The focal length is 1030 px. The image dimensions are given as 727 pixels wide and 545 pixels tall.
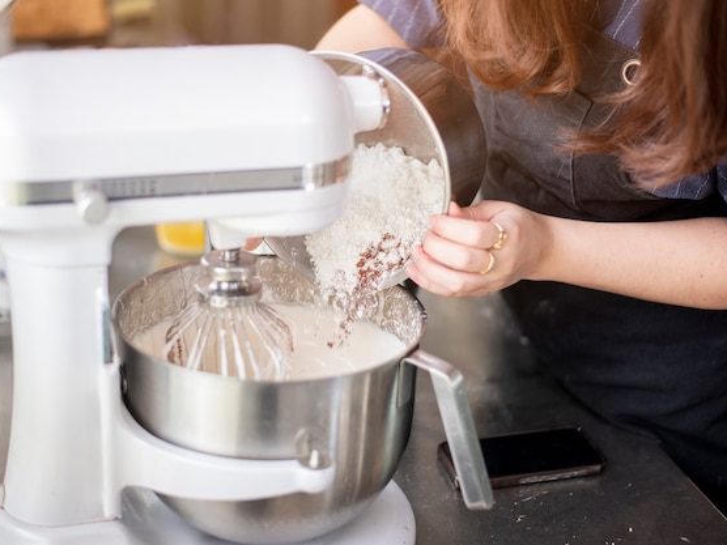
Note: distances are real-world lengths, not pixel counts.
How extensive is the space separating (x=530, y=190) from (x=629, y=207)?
0.14 metres

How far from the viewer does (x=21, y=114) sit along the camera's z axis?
2.15 feet

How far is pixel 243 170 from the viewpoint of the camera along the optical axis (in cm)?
71

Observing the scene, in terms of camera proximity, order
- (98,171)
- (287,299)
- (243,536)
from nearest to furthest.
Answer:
1. (98,171)
2. (243,536)
3. (287,299)

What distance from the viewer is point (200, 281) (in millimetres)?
828

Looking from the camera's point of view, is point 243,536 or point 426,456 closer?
point 243,536

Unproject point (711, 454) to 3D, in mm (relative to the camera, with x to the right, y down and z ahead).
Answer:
(433, 226, 1286)

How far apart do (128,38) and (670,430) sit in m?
2.44

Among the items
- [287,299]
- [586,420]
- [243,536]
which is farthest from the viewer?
[586,420]

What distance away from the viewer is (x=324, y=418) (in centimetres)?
78

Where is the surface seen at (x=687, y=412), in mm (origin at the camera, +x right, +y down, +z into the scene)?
(394, 170, 1258)

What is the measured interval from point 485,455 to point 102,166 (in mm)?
558

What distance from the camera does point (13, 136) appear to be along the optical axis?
654mm

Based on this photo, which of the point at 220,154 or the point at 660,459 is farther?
the point at 660,459

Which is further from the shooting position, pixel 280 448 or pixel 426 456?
pixel 426 456

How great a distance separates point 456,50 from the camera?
112cm

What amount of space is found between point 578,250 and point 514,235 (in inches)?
4.5

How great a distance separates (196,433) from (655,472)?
0.54 m

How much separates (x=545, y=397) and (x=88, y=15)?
82.6 inches

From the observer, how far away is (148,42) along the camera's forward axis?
127 inches

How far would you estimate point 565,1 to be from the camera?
106 cm

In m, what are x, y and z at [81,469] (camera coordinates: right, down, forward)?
(-0.22, 0.15, 0.79)

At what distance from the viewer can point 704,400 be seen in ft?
4.13
